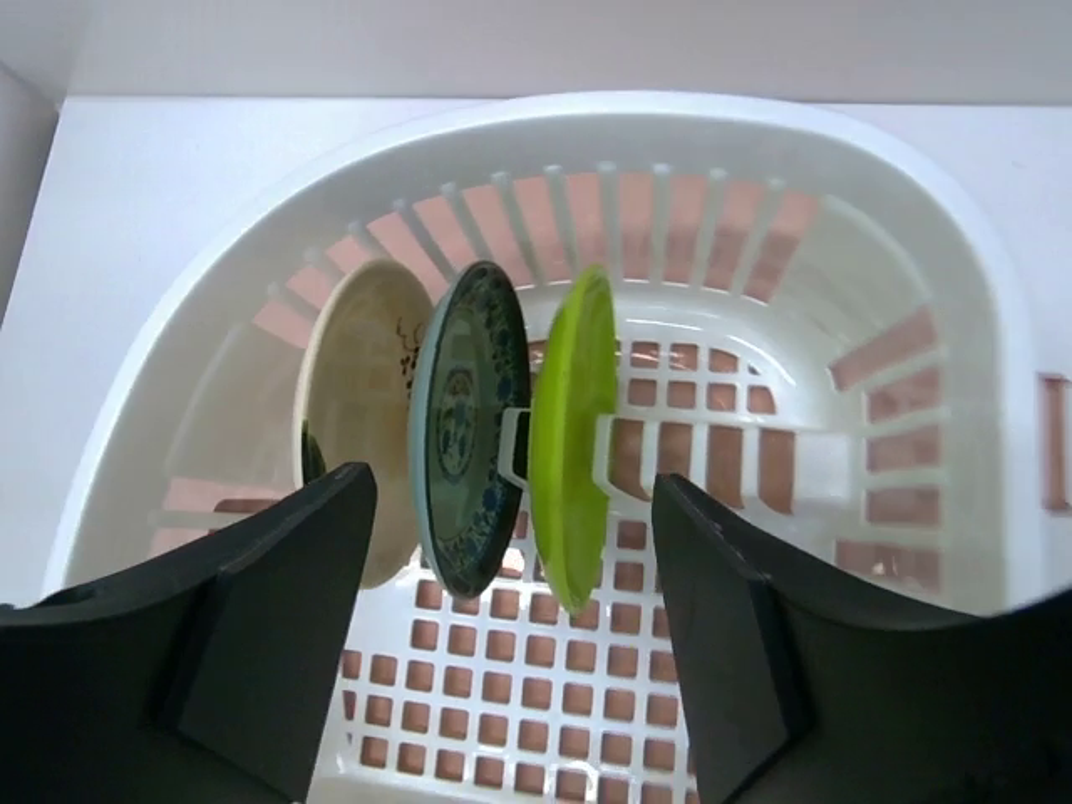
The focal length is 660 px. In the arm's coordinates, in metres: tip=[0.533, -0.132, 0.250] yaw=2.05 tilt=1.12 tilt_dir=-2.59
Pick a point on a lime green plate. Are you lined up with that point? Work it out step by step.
Lime green plate: pixel (578, 376)
Going straight down, the gripper lands at: (551, 510)
Offset right in the image ≈ 0.009 m
Offset up in the image ≈ 0.050 m
Image right, in the arm's axes = (cos(yaw), sin(yaw)) = (cos(2.05), sin(2.05)) = (-0.461, 0.887)
Image up, in the arm's axes = (-sin(yaw), cos(yaw)) = (-0.887, -0.461)
Move = offset right × image right + offset up × image up = 0.009 × (-0.461, 0.887) + 0.050 × (-0.887, -0.461) = (-0.048, -0.015) m
Goal = tip + move = (0.533, -0.132) + (-0.048, -0.015) = (0.485, -0.147) m
Distance to move = √((-0.048)² + (-0.015)²) = 0.050 m
Lined up (within 0.02 m)? 0.050 ≥ 0.02, so no
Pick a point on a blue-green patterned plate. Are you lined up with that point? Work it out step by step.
Blue-green patterned plate: pixel (471, 376)
Going straight down, the gripper lands at: (551, 510)
Offset right in the image ≈ -0.044 m
Offset up in the image ≈ 0.066 m
Image right, in the arm's axes = (cos(yaw), sin(yaw)) = (cos(2.05), sin(2.05)) = (-0.461, 0.887)
Image up, in the arm's axes = (-sin(yaw), cos(yaw)) = (-0.887, -0.461)
Move = offset right × image right + offset up × image up = -0.044 × (-0.461, 0.887) + 0.066 × (-0.887, -0.461) = (-0.038, -0.069) m
Goal = tip + move = (0.533, -0.132) + (-0.038, -0.069) = (0.495, -0.201) m
Distance to move = √((-0.038)² + (-0.069)²) = 0.079 m
Lined up (within 0.02 m)? 0.079 ≥ 0.02, so no
